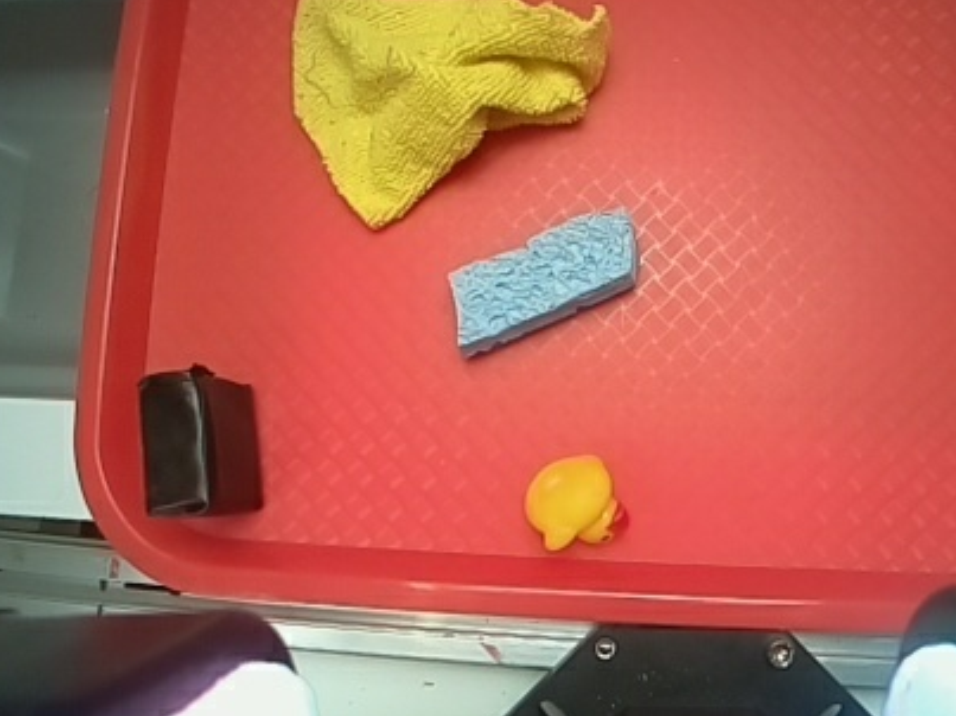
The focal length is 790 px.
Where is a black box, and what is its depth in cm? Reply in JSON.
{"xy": [202, 439], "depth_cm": 29.3}
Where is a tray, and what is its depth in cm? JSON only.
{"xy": [921, 276], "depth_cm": 31.6}
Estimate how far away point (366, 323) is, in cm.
31.7
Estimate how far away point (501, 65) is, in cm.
30.6
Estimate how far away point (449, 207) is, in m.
0.322
